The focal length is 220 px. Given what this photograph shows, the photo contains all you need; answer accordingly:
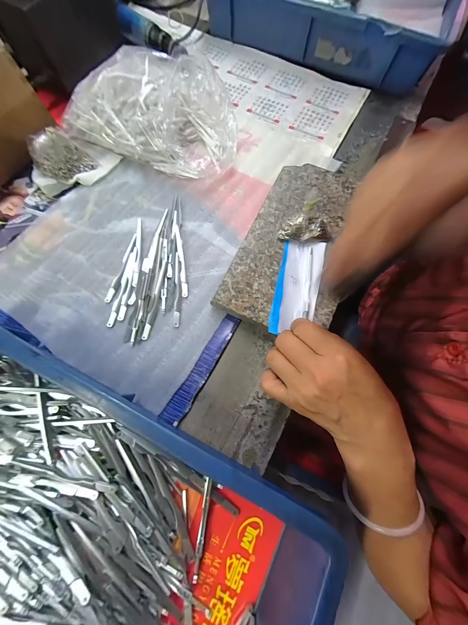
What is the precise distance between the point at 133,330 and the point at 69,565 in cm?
21.1

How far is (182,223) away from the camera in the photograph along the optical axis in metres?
0.313

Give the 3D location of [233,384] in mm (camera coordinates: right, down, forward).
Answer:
(-1, 84, 252)

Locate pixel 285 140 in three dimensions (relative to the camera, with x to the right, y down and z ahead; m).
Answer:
(0.085, -0.287, 0.361)

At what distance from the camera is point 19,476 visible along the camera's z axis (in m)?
0.198

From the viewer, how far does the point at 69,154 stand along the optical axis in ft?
1.062

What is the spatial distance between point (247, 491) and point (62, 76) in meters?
0.621

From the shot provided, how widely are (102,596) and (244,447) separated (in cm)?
16.5

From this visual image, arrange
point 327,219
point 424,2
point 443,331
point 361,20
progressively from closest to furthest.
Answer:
point 443,331 < point 327,219 < point 361,20 < point 424,2

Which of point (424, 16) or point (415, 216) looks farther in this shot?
point (424, 16)

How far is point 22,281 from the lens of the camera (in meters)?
0.287

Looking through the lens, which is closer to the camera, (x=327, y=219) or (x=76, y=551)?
(x=76, y=551)

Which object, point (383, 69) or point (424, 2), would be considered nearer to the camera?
point (383, 69)

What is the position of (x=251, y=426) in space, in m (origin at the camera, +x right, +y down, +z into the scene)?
(0.019, 0.127, 0.242)

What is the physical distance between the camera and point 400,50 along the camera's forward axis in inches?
13.23

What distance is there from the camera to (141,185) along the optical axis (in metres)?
0.332

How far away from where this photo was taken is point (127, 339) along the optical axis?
0.863ft

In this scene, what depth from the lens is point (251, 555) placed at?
0.205 m

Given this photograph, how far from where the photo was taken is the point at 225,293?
0.830 ft

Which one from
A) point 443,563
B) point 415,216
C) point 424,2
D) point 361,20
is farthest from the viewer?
point 424,2

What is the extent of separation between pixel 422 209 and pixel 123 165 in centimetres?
39.7

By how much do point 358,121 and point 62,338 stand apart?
564mm

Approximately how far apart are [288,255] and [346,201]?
11.7cm
